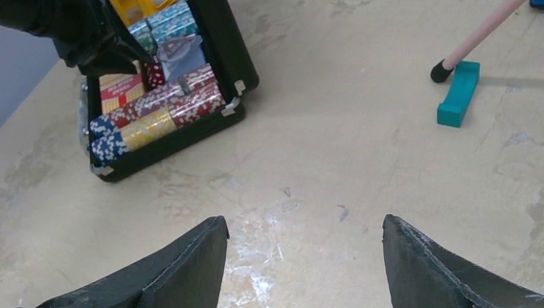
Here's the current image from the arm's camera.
Operator: Camera-to-spot at <479, 165> range?
Robot: 39.8 centimetres
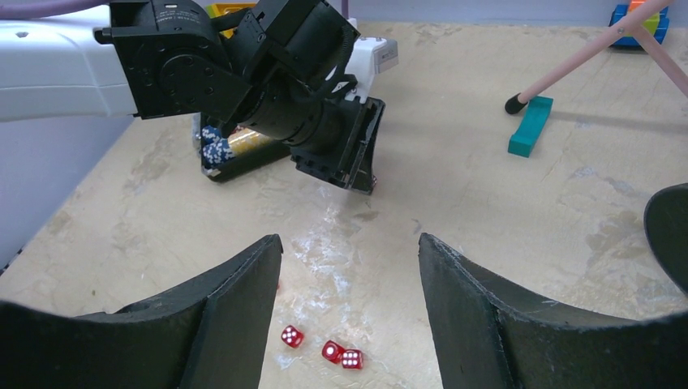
Operator: Camera-to-spot at <380, 316> range?
Robot: 37.1 centimetres
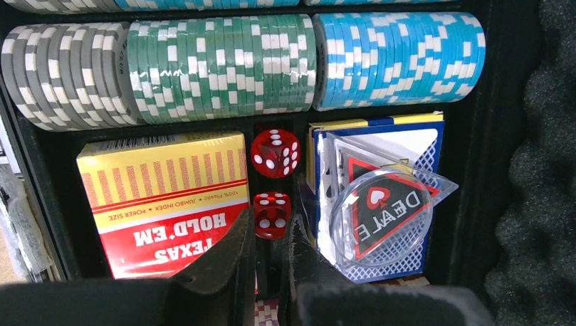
Operator: Camera-to-spot at <215, 236> range?
Robot: 14.5 centimetres
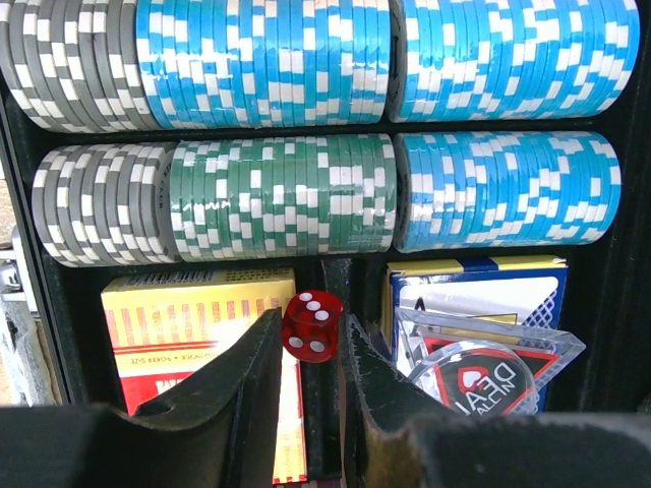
Operator: Camera-to-spot at <289, 71> range?
Robot: 11.9 centimetres
